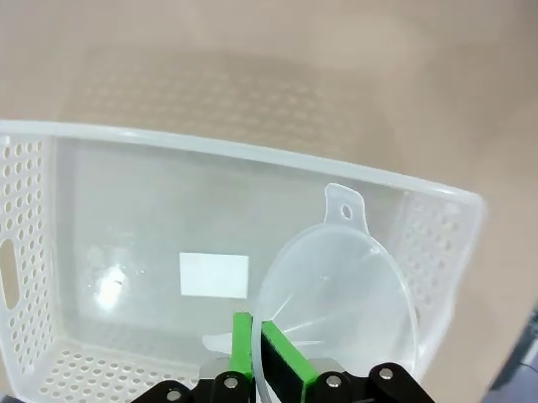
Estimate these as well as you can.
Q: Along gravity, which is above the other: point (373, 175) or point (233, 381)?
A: Point (233, 381).
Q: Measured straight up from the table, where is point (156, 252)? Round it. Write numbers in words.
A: Zero centimetres.
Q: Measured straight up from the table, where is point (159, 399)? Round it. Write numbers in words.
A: Sixteen centimetres.
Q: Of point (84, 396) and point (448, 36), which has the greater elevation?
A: Point (84, 396).
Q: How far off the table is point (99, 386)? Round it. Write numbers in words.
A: Four centimetres.
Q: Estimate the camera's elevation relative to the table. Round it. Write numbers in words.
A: Twenty-four centimetres.
